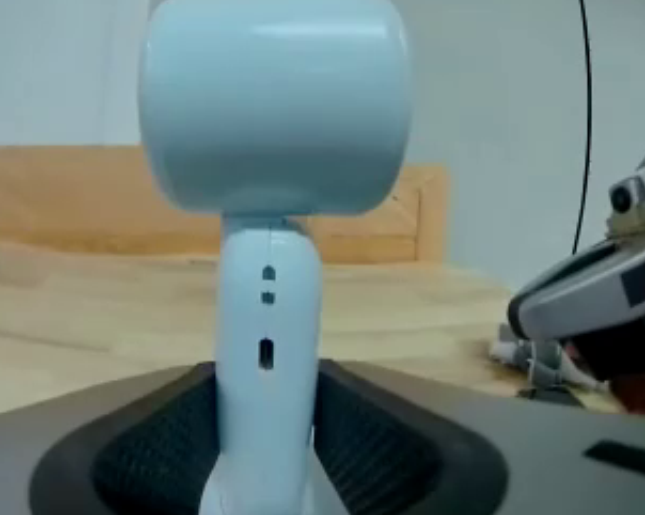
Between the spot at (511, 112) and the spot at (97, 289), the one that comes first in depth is the spot at (97, 289).
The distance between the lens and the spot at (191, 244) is 75 cm.
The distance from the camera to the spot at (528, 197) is 124 cm.
